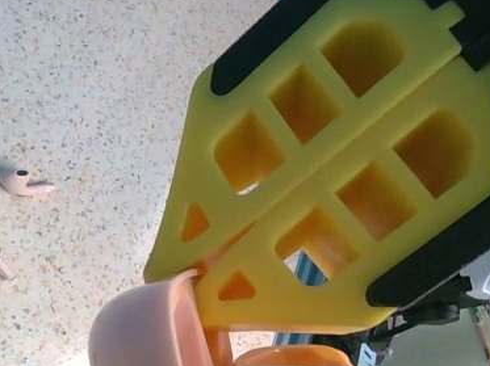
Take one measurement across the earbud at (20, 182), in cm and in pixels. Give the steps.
Real span ≈ 2.3 cm
Edges: (4, 174), (43, 194)
Span in the image = √((43 − 4)² + (194 − 174)²) = 44 px
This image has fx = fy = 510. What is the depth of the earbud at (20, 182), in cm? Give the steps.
Distance = focal length × real span ÷ span in the image = 510 × 2.3 ÷ 44 = 26.7 cm
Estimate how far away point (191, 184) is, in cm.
8.5
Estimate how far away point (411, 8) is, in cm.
7.7
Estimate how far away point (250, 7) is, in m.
0.535
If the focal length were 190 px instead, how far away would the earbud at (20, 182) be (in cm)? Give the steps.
Distance = focal length × real span ÷ span in the image = 190 × 2.3 ÷ 44 = 9.9 cm
